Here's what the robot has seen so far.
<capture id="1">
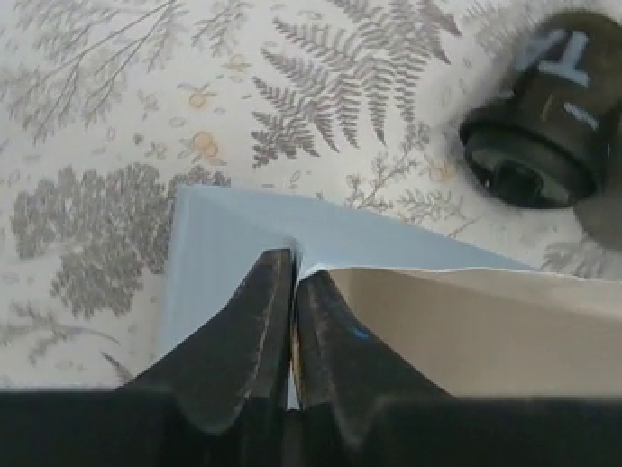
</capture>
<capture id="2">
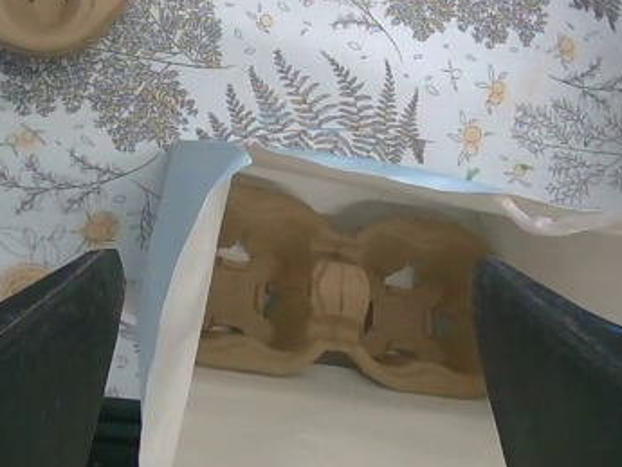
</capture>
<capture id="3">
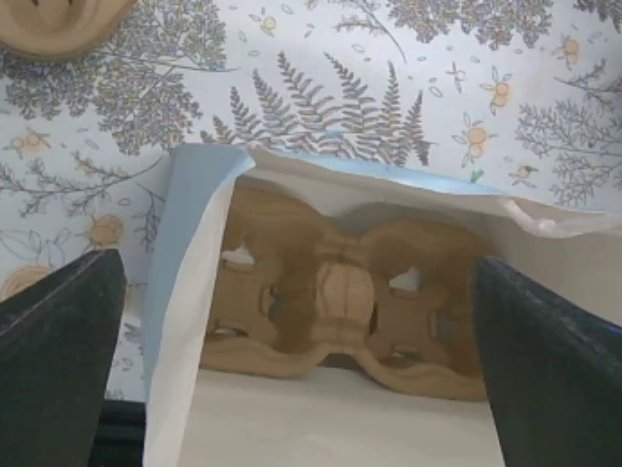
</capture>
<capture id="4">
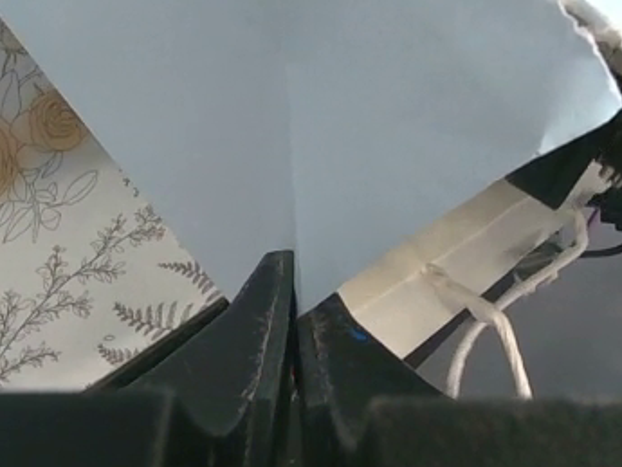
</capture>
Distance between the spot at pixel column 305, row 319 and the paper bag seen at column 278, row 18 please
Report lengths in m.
0.06 metres

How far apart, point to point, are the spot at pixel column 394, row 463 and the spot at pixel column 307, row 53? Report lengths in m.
0.10 metres

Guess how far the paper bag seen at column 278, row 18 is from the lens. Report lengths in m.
0.13 metres

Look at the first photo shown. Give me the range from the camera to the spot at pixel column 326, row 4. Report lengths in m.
0.42 metres

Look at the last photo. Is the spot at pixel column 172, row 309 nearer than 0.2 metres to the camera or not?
no

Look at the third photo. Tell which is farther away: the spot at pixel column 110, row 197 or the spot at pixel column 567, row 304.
the spot at pixel column 110, row 197

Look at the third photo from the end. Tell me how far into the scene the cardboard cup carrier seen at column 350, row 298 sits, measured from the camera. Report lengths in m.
0.41 metres

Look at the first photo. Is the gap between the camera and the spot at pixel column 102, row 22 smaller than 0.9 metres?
yes

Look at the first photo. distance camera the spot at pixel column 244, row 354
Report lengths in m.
0.09 metres

